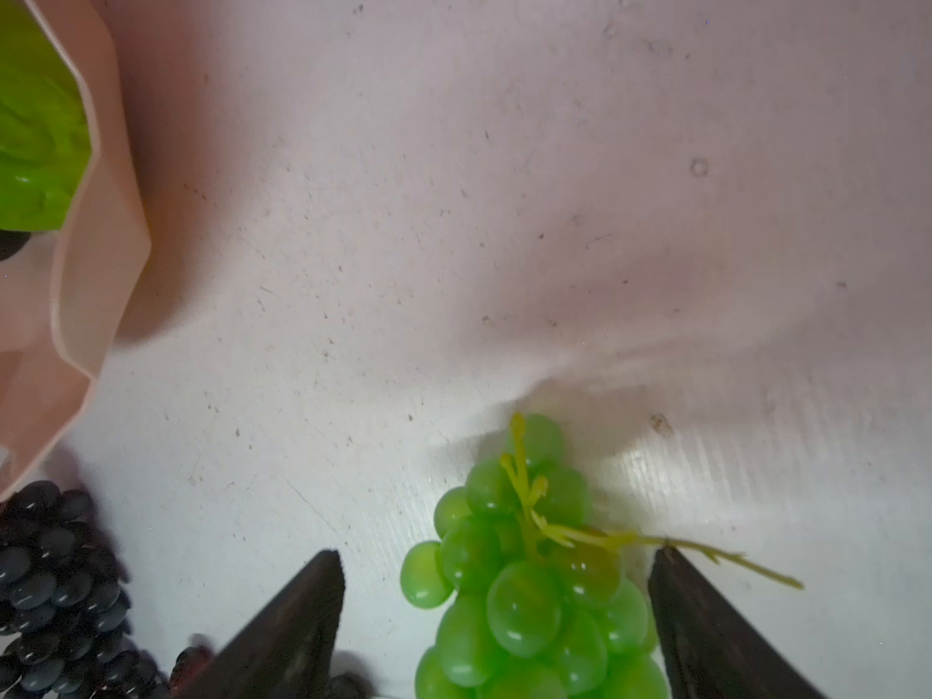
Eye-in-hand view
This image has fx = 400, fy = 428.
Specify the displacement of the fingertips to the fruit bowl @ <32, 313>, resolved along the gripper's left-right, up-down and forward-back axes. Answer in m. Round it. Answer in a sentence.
The move that takes the tool tip to the fruit bowl @ <32, 313>, in its own frame, is 0.23 metres to the left, 0.01 metres up and 0.13 metres forward.
